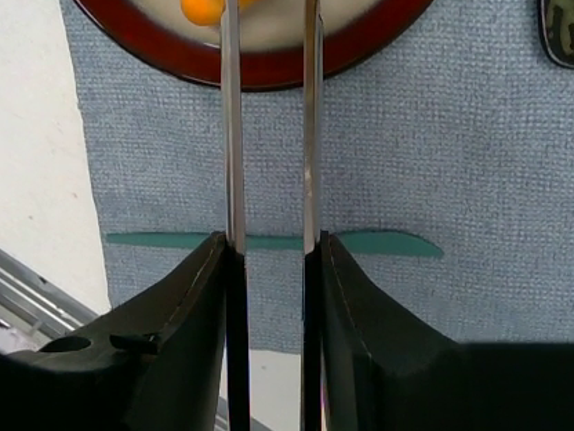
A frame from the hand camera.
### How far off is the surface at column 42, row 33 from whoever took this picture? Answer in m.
0.284 meters.

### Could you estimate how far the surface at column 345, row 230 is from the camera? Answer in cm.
28.5 centimeters.

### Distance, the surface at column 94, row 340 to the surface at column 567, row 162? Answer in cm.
23.1 centimeters.

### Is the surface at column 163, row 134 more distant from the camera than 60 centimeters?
No.

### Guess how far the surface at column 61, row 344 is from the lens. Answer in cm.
7.7 centimeters.

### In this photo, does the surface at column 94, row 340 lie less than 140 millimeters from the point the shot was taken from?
Yes.

